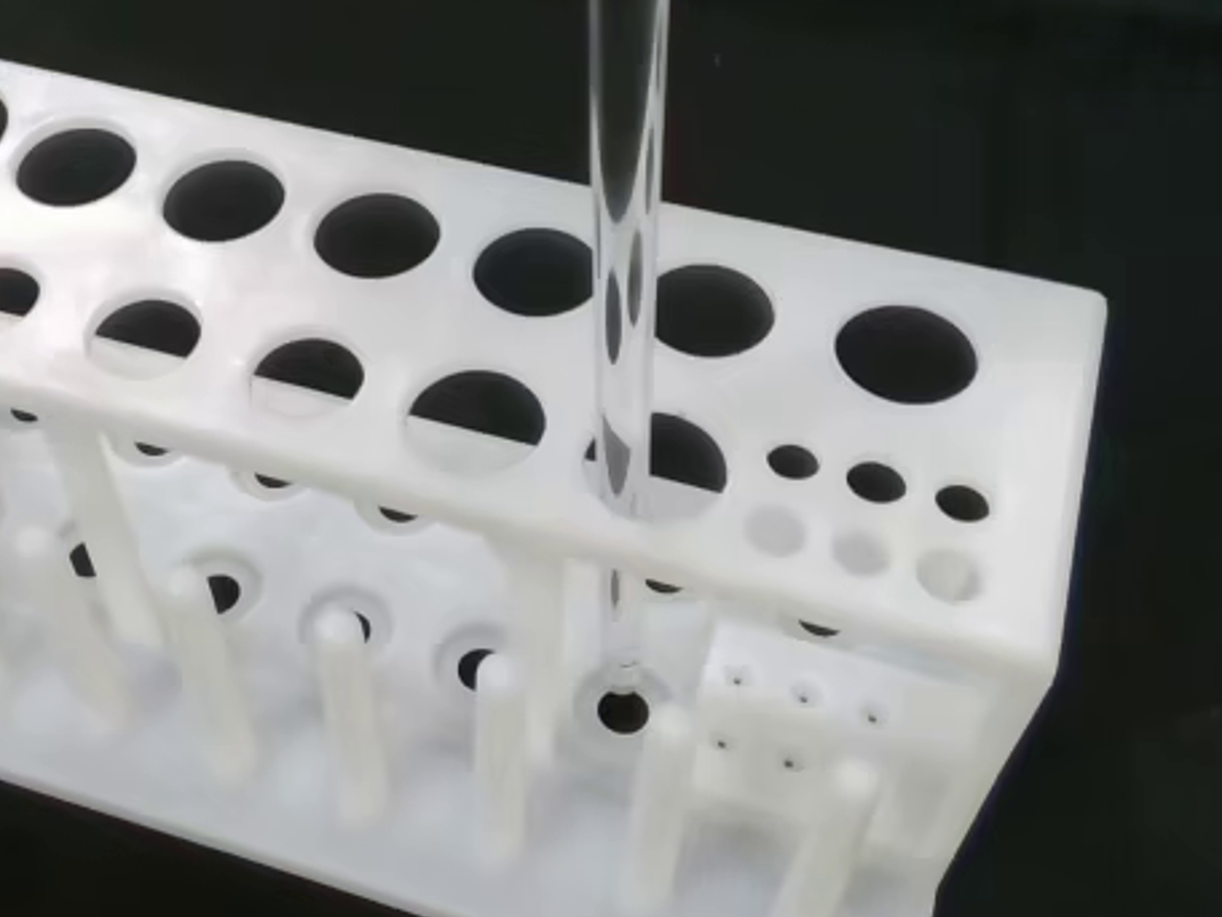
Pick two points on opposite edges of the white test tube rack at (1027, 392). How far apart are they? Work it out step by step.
True span: about 13.4 cm
Opposite edges: (246, 856), (460, 162)
Span in pixels = sqrt((460 - 246)^2 + (856 - 162)^2) = 726 px
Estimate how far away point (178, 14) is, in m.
0.451
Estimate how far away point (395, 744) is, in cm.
31.5
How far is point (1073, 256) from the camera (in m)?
0.384
